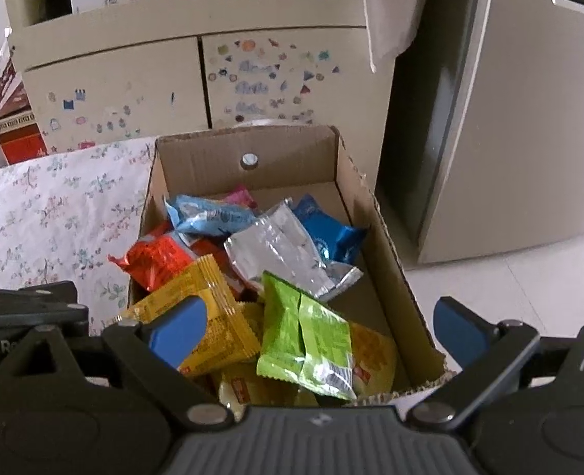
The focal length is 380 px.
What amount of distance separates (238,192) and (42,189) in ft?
0.981

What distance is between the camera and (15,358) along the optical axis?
0.067 m

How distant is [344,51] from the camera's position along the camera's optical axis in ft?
1.553

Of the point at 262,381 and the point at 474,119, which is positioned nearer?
the point at 262,381

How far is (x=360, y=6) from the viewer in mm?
427

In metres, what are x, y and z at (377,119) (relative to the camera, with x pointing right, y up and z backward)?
(0.130, 0.181, -0.559)

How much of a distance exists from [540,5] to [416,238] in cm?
47.7

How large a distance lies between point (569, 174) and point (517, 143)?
0.608 ft

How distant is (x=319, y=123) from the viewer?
0.550 metres

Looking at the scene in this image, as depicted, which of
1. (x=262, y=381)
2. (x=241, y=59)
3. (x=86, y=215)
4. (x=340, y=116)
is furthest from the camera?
(x=340, y=116)

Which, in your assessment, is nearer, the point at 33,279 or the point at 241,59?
the point at 33,279

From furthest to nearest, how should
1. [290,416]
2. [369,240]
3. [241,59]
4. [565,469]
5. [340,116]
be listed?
[340,116] > [241,59] > [369,240] > [290,416] > [565,469]

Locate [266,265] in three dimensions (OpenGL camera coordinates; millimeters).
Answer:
(-18, -20, -274)

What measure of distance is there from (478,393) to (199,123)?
523mm

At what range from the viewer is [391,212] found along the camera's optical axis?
2.601ft

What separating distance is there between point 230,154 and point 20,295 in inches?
11.84

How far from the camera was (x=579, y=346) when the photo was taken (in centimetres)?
6.8

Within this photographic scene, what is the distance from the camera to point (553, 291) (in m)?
0.662

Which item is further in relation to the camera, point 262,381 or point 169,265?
point 169,265

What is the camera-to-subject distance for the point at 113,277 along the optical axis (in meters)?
0.352

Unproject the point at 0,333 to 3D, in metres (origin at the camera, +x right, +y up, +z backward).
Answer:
(-0.089, -0.030, -0.089)

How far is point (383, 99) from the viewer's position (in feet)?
1.757

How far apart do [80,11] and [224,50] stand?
0.210 m
